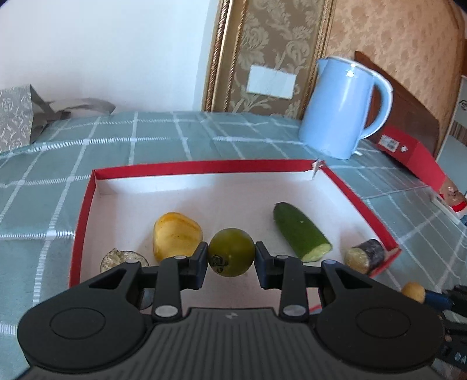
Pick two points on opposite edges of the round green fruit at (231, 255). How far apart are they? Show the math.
True span ≈ 3.2 cm
Opposite edges: (231, 228), (231, 277)
Apparent span = 277 − 228 = 49 px
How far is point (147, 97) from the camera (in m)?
0.598
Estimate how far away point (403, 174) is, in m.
0.520
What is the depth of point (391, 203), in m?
0.345
